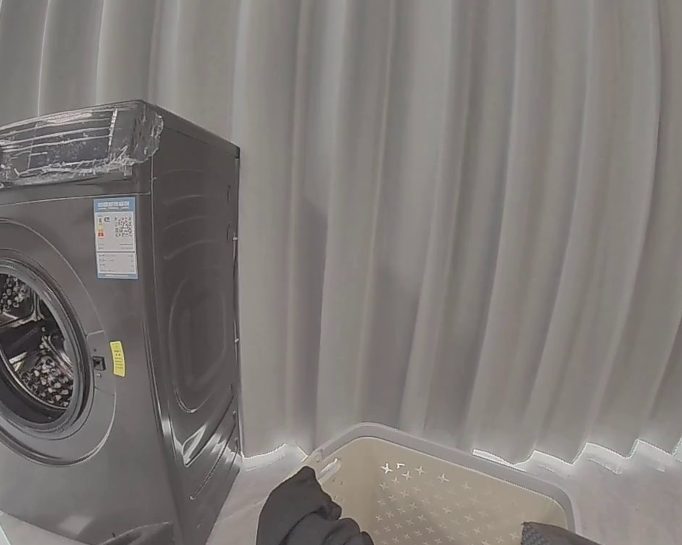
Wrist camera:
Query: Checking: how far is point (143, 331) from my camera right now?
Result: I'd say 48.5 cm.
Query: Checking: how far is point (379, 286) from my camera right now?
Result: I'd say 95.3 cm.
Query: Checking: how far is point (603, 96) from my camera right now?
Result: I'd say 80.1 cm.
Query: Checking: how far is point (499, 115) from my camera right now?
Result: I'd say 84.1 cm.
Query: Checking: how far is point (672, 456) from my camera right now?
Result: I'd say 96.8 cm.
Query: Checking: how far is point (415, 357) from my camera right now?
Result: I'd say 91.4 cm.
